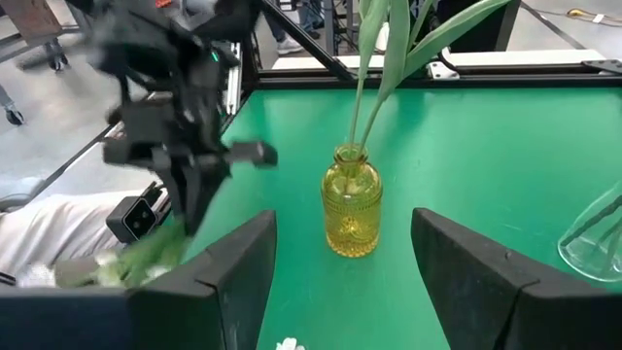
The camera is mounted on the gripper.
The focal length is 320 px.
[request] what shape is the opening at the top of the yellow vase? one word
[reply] round
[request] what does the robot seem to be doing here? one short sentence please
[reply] it seems to be arranging flowers or stems in vases.
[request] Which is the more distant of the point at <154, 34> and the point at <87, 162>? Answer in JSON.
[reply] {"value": "point at <87, 162>"}
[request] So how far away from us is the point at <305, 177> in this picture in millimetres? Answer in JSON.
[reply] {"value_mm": 482}
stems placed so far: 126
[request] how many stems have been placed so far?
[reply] 126 stems
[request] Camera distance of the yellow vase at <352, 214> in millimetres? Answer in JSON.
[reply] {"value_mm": 319}
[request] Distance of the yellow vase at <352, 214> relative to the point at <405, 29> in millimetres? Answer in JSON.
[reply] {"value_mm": 183}
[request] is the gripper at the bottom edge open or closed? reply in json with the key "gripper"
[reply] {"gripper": "open"}
